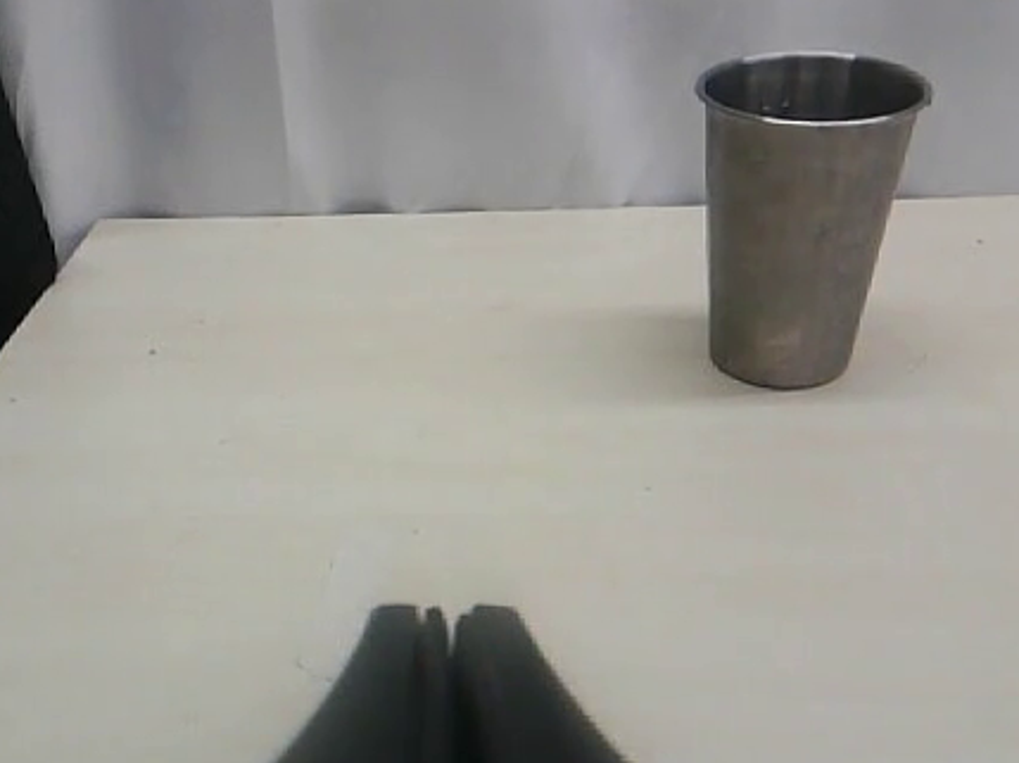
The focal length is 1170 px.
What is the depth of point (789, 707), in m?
0.356
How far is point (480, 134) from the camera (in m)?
0.662
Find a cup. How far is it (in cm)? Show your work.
Location: (806, 215)
Edges: (814, 53), (814, 386)
Size in pixels = 386 − 53 = 333 px
Actual size ≈ 14.0 cm
Distance from the camera = focal length × actual size ÷ size in pixels = 1170 × 14.0 ÷ 333 = 49.2 cm
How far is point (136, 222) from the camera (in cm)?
70.4
